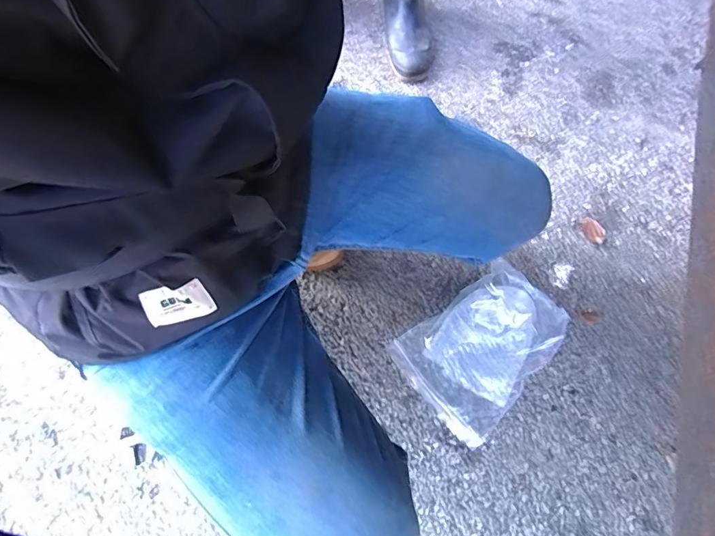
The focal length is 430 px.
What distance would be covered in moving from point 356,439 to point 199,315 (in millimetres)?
186

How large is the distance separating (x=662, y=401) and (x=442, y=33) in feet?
2.654

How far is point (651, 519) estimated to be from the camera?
23.10 inches

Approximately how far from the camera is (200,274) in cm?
32.9

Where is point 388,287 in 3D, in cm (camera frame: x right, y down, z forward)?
(5.2, 3.2, 72.7)

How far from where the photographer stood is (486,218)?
505 mm

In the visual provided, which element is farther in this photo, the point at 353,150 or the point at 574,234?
the point at 574,234

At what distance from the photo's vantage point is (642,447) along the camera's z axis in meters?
0.621

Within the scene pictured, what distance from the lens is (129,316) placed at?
12.90 inches

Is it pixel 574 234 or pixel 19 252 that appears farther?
pixel 574 234

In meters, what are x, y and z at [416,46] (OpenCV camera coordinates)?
(0.116, -0.436, 0.849)

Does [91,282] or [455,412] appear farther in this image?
[455,412]

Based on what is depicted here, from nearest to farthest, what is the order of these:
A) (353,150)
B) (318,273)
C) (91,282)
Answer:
(91,282) < (353,150) < (318,273)

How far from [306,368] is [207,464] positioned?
11.5 centimetres

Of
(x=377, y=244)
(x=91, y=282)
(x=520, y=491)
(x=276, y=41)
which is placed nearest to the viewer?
(x=276, y=41)

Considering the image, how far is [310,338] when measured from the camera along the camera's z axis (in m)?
0.448

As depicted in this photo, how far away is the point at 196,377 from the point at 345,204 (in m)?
0.229

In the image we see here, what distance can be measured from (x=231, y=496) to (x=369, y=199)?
31.8cm

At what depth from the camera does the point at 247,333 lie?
40.2 cm

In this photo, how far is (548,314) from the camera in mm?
663

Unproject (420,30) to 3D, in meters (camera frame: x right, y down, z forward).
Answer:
(0.128, -0.484, 0.877)

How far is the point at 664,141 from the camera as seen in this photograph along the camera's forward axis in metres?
0.809

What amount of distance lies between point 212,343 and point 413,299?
0.401m
